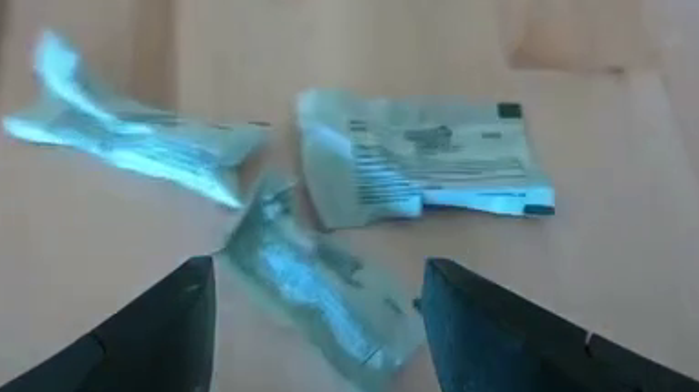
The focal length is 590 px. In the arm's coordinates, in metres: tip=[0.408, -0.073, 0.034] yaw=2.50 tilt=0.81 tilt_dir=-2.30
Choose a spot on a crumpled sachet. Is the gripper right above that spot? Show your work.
Crumpled sachet: at (309, 285)
Spot straight below the gripper: (310, 303)
Error right in the picture ~ 0.000 m
Error up in the picture ~ 0.004 m
Picture right, in the arm's axes = (cos(yaw), sin(yaw)) = (cos(2.50), sin(2.50)) = (-0.801, 0.598)
Picture up, in the arm's axes = (-sin(yaw), cos(yaw)) = (-0.598, -0.801)
Move = error right * picture right + error up * picture up = 0.000 * (-0.801, 0.598) + 0.004 * (-0.598, -0.801) = (-0.002, -0.003) m
Target = tip + move = (0.408, -0.073) + (-0.002, -0.003) = (0.406, -0.076) m
Distance to move = sqrt((-0.002)**2 + (-0.003)**2) = 0.004 m
Lined up (within 0.02 m)? 0.004 < 0.02, so yes
